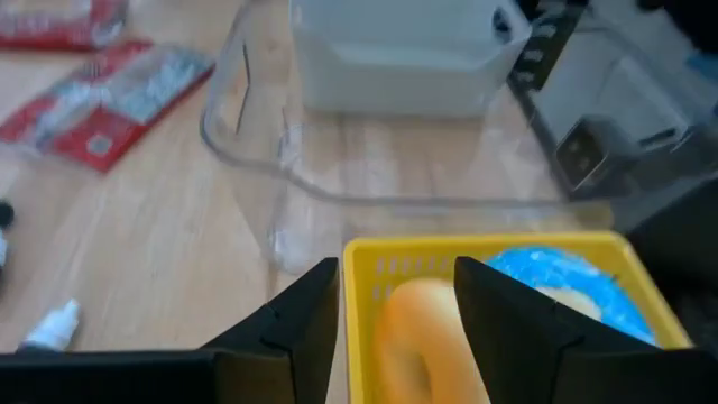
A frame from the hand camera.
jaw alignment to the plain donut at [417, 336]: Right: 1 in, down: 2 in
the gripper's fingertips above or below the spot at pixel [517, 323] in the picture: Above
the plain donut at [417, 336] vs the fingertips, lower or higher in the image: Lower
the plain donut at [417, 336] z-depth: 6 in
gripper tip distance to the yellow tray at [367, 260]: 3 in
